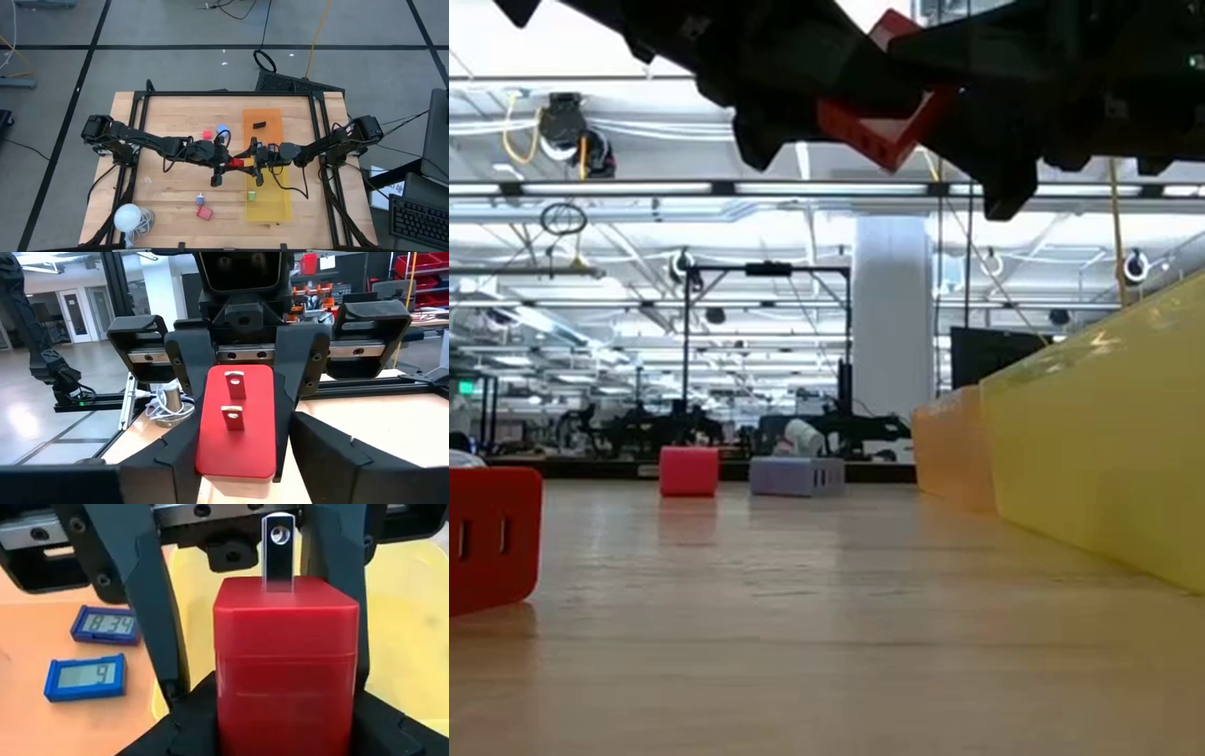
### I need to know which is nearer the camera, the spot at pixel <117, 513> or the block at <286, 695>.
the block at <286, 695>

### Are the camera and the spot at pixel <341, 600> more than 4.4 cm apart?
yes

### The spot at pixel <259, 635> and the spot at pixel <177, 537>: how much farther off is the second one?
roughly 7.6 cm

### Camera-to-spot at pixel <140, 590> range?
roughly 11.0 cm

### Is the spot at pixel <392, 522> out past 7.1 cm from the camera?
yes

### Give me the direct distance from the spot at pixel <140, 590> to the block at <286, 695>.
roughly 5.9 cm

